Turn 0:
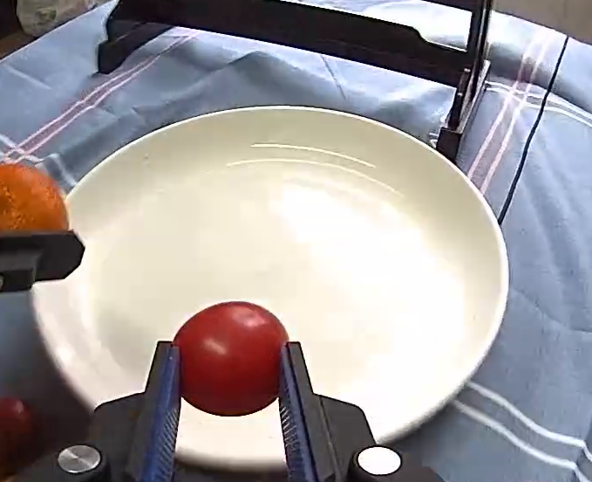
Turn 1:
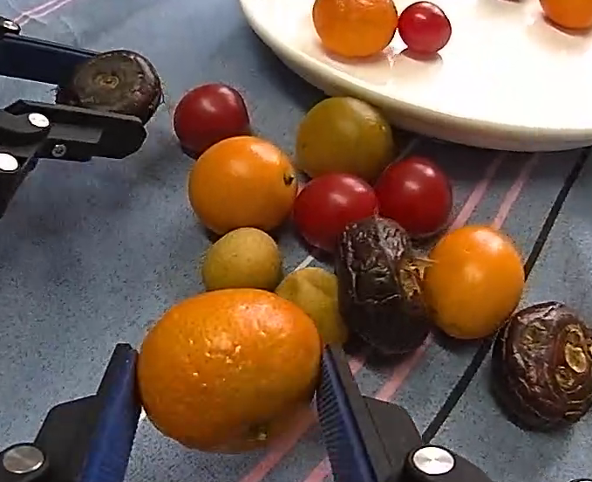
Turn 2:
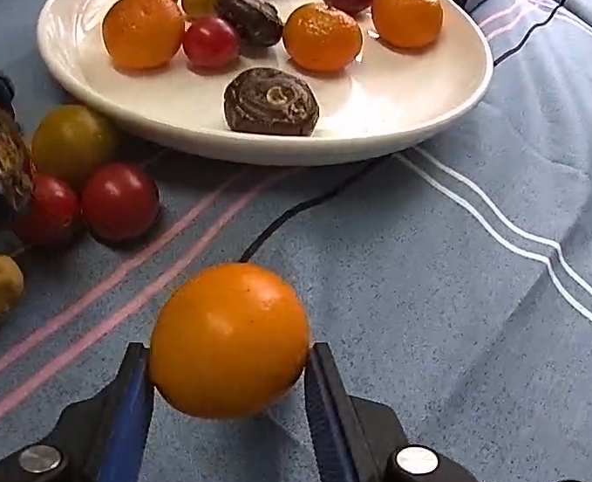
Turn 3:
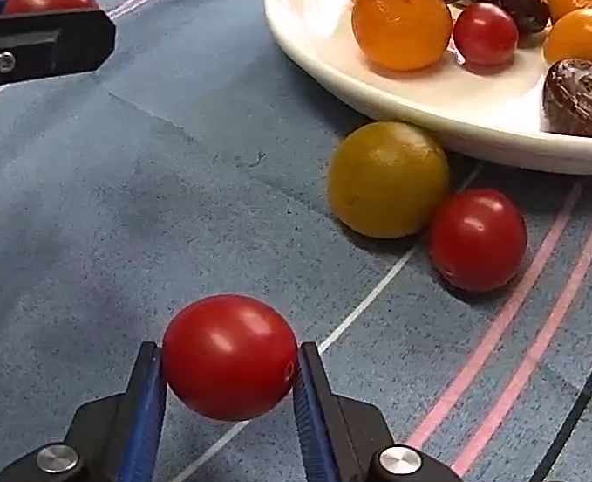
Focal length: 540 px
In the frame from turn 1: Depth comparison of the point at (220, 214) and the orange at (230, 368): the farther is the point at (220, 214).
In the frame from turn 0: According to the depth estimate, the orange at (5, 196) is 156 millimeters from the camera.
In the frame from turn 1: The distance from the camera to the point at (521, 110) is 246 millimeters.
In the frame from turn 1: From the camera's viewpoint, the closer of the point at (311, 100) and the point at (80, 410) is the point at (80, 410).
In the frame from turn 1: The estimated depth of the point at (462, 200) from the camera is 220 millimeters.
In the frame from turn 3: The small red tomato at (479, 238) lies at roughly 145 millimeters from the camera.
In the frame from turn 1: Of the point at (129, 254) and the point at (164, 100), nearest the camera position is the point at (129, 254).
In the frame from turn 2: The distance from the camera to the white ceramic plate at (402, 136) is 212 millimeters.
